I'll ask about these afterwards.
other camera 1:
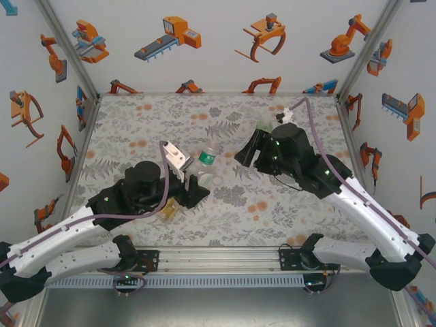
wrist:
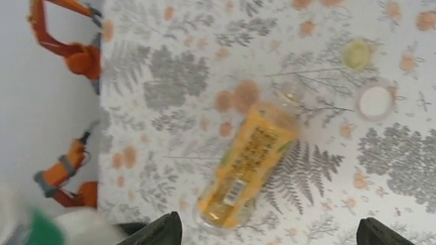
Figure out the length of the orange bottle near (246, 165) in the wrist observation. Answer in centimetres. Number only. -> 20.0
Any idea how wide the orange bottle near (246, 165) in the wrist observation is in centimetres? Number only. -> 5.7
